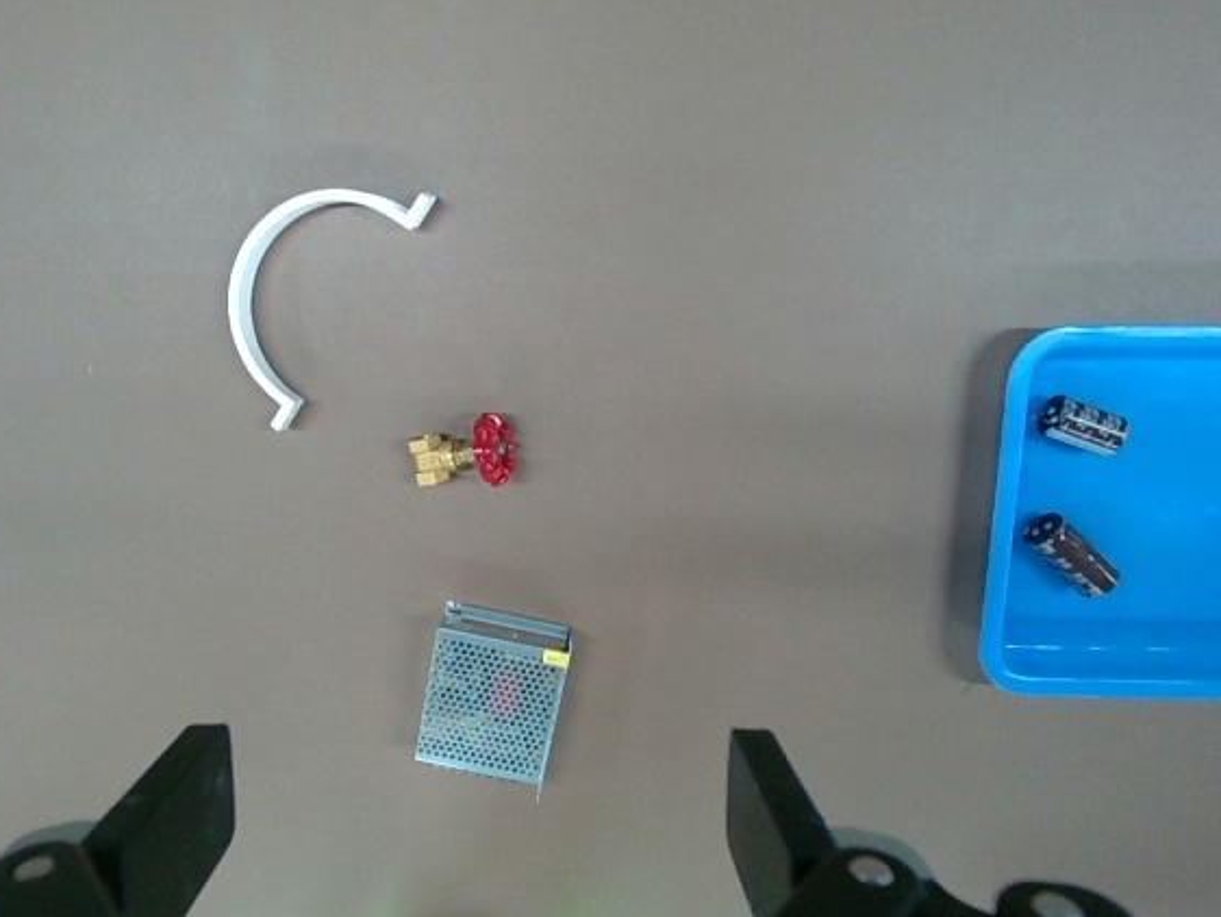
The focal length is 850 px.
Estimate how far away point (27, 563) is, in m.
0.664
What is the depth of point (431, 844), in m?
0.690
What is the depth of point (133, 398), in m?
0.633
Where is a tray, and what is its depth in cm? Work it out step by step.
Position in the image: (1159, 652)
Endpoints: (1098, 327), (1098, 696)
Size in pixels = 696 - 327 = 369 px
Actual size ≈ 26.6 cm
Depth = focal length * actual size / size in pixels = 850 * 26.6 / 369 = 61.3 cm
